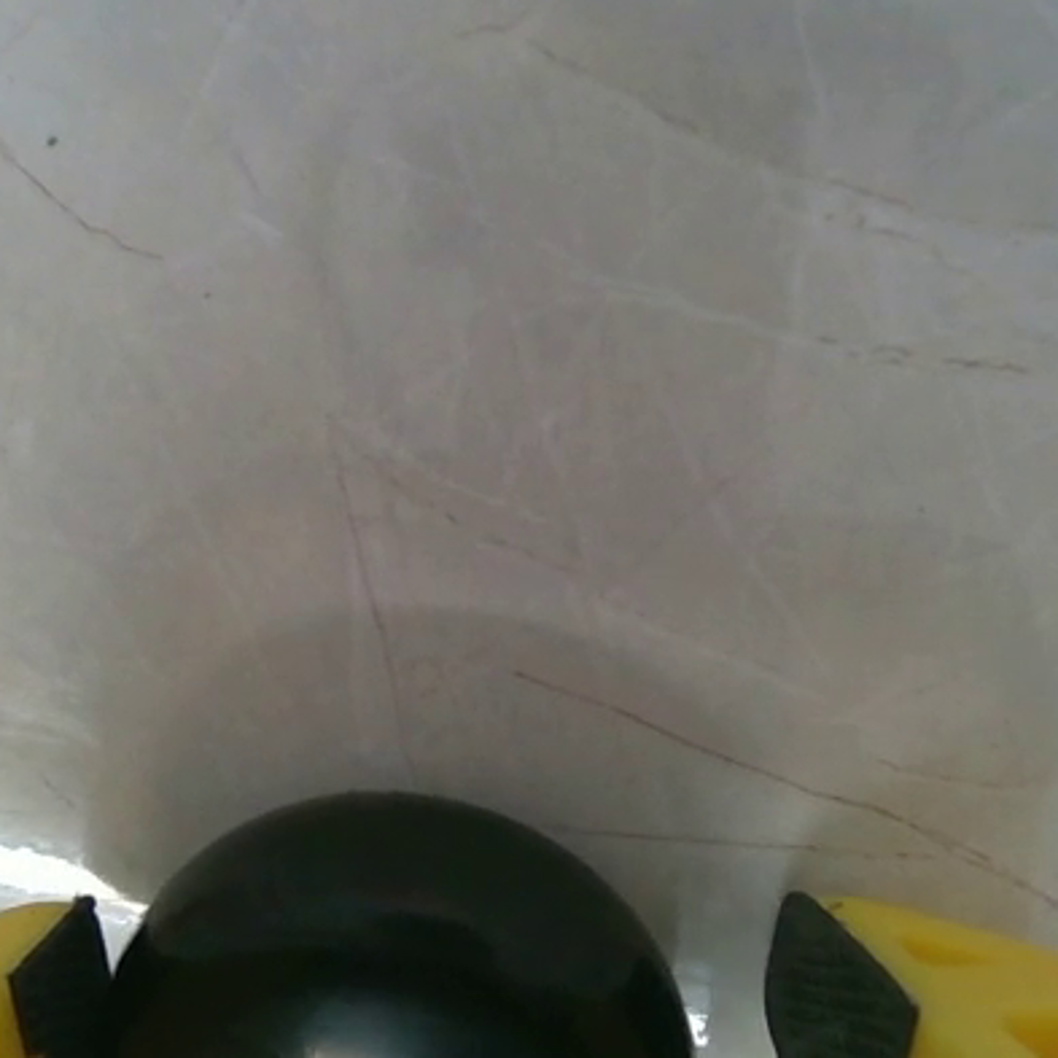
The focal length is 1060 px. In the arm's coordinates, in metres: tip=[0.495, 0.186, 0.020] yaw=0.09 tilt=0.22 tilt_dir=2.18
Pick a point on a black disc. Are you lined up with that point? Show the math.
Black disc: at (383, 994)
Spot straight below the gripper: (437, 954)
Gap right in the picture ≈ -0.002 m
Gap up in the picture ≈ 0.008 m (as if seen from straight overhead; perspective puts the point's pixel below the landing spot)
Picture right, in the arm's axes = (cos(yaw), sin(yaw)) = (cos(0.09), sin(0.09)) = (0.996, 0.090)
Picture up, in the arm's axes = (-sin(yaw), cos(yaw)) = (-0.090, 0.996)
Move = gap right × picture right + gap up × picture up = -0.002 × (0.996, 0.090) + 0.008 × (-0.090, 0.996) = (-0.003, 0.008) m
Goal = tip + move = (0.495, 0.186) + (-0.003, 0.008) = (0.492, 0.194) m
Distance to move = √((-0.003)² + 0.008²) = 0.009 m
Lined up (within 0.02 m)? 0.009 < 0.02, so yes
